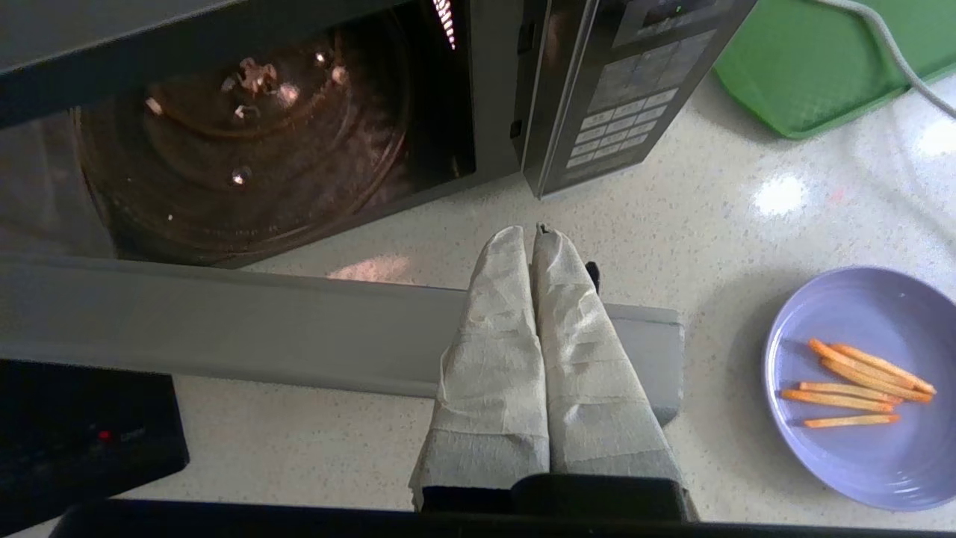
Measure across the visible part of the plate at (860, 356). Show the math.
Physical size ≈ 18.5 cm
Edges: (860, 267), (860, 501)
Apparent size = 501 - 267 = 234 px
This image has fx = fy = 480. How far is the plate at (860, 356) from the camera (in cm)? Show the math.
Depth = focal length · physical size / apparent size = 480 · 18.5 / 234 = 37.9 cm
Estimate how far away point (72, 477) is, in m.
0.38
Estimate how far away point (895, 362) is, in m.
0.40
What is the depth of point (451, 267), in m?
0.42
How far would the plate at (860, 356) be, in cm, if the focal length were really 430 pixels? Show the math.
Depth = focal length · physical size / apparent size = 430 · 18.5 / 234 = 34.0 cm
